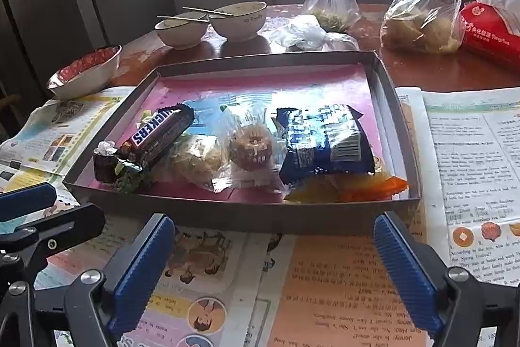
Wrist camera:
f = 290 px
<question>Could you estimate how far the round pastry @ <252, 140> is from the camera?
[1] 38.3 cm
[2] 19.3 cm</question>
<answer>[2]</answer>
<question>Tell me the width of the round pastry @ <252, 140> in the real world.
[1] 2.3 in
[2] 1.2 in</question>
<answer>[2]</answer>
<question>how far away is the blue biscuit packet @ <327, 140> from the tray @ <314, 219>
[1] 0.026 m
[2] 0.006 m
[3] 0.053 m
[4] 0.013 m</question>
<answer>[3]</answer>
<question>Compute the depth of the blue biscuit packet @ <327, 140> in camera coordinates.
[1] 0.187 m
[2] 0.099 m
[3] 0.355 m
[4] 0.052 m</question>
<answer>[1]</answer>
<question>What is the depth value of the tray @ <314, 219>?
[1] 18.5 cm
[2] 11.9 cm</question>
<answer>[1]</answer>
